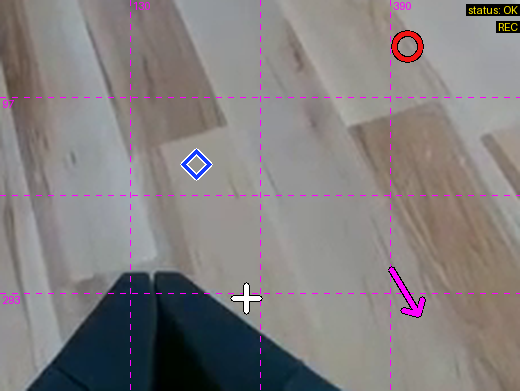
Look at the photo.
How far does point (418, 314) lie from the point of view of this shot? It's 27.6 centimeters away.
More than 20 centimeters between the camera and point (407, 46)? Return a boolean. true
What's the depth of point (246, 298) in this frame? Its depth is about 27.7 centimeters.
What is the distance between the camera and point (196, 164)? Somewhere near 30.7 centimeters.
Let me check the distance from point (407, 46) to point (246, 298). The distance is about 13.6 centimeters.
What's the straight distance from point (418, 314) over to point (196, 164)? The distance is about 10.1 centimeters.
